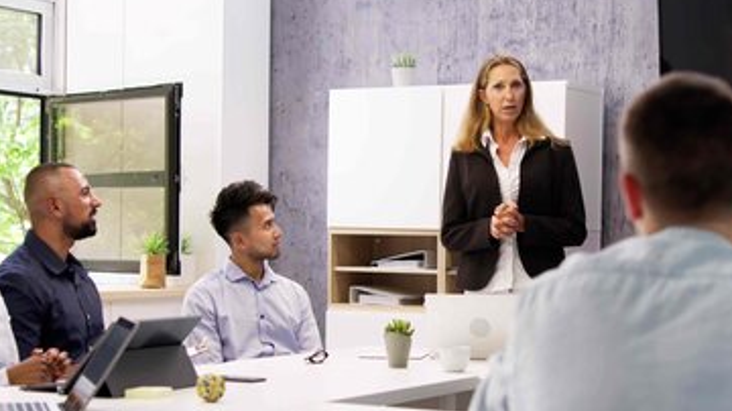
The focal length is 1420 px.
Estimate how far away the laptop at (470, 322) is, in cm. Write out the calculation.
Edge pixels: (423, 325), (511, 325)
Physical size ≈ 26.0 cm
Apparent size = 511 - 423 = 88 px
Distance = focal length × physical size / apparent size = 1420 × 26.0 / 88 = 419.5 cm
